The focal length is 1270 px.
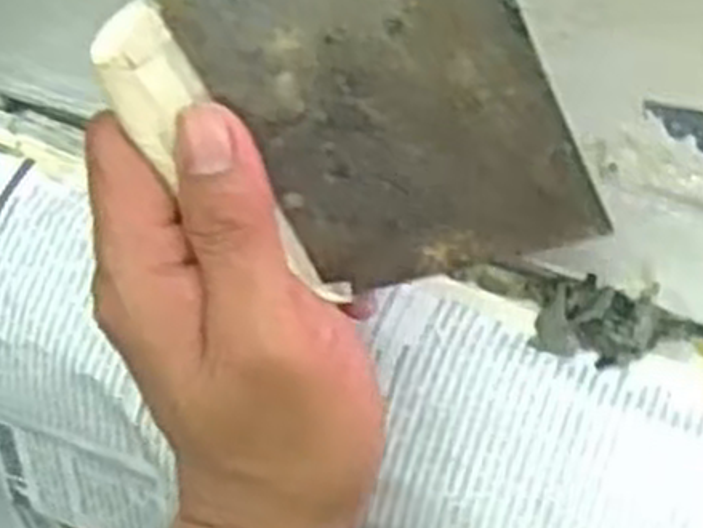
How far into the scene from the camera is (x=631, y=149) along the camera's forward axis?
39.7 cm

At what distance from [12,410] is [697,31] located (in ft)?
0.867

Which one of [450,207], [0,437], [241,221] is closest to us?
[241,221]

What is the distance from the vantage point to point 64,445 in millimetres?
451

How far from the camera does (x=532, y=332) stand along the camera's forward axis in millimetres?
394

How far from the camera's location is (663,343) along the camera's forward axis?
386mm

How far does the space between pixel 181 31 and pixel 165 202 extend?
4.3 centimetres

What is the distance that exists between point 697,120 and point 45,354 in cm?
22.5

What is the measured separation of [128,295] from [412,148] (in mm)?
84

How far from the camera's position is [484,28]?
1.081 feet

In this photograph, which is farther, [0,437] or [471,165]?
[0,437]

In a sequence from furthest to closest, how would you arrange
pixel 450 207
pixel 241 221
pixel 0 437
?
pixel 0 437 > pixel 450 207 > pixel 241 221

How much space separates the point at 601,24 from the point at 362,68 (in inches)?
4.71

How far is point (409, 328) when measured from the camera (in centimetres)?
39.3

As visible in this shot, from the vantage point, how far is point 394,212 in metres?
0.348

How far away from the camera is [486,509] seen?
0.376 metres

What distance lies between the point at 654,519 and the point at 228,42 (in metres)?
0.181

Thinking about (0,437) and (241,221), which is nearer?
(241,221)

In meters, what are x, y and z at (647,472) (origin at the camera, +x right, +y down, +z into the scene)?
(0.087, 0.061, 0.365)

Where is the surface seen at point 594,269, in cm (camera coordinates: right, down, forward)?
(7.5, 0.2, 38.5)

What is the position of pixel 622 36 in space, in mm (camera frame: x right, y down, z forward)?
(88, -75, 410)

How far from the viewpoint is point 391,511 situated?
1.273 ft
